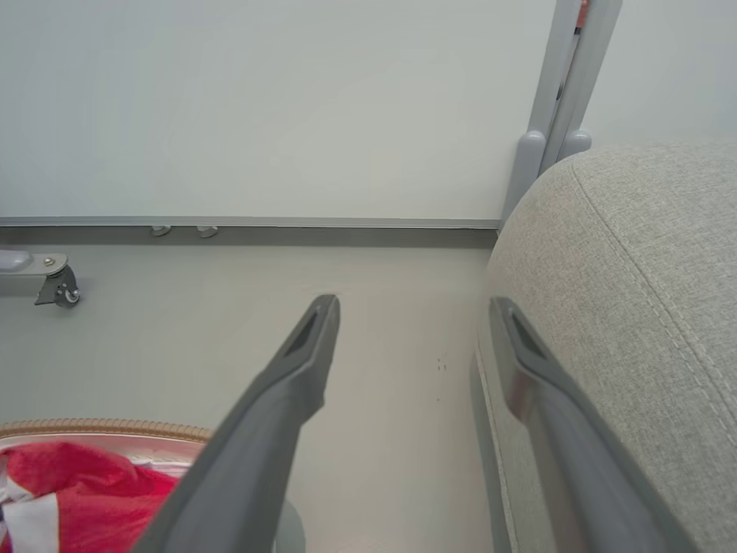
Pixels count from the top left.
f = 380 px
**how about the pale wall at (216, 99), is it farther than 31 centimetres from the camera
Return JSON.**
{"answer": true}

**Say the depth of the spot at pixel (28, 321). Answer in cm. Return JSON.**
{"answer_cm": 62.6}

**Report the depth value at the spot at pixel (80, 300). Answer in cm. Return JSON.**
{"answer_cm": 65.3}

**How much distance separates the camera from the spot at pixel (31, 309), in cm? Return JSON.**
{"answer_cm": 64.3}

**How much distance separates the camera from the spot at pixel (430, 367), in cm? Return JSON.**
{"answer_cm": 52.2}

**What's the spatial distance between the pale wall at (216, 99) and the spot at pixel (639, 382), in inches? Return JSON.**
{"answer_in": 22.7}

